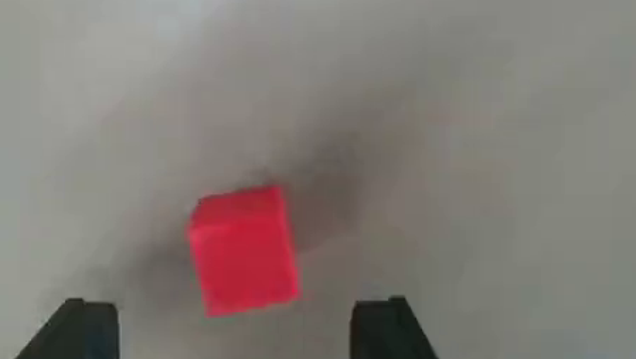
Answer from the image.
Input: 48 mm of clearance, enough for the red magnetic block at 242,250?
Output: yep
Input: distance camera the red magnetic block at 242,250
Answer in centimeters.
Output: 19.4 cm
